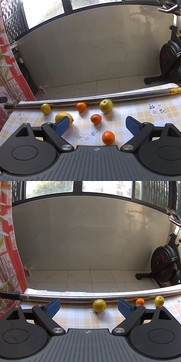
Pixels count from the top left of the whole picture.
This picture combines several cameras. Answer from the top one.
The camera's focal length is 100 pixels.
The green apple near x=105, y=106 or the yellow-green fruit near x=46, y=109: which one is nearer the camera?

The green apple is the nearer one.

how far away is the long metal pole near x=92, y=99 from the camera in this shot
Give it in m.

The camera is 0.401 m from the long metal pole near x=92, y=99.

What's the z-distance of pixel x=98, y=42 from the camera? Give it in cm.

Somewhere near 117.2 cm.

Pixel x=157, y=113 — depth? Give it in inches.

Depth: 11.4 in.

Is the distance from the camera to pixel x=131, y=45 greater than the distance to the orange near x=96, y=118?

yes

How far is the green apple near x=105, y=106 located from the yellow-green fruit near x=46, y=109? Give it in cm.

The distance is about 25.2 cm.

